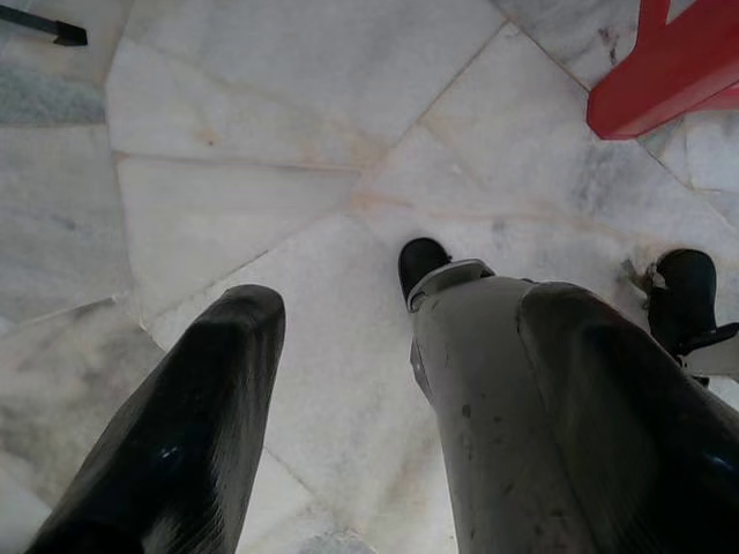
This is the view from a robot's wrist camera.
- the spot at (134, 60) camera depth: 24.5 inches.
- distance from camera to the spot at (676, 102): 18.2 inches.
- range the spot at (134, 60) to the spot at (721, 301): 33.1 inches.
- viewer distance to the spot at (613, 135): 22.7 inches.
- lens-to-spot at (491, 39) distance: 23.3 inches.
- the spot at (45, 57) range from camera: 24.8 inches.
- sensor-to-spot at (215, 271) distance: 25.1 inches.
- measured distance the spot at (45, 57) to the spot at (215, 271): 14.7 inches.
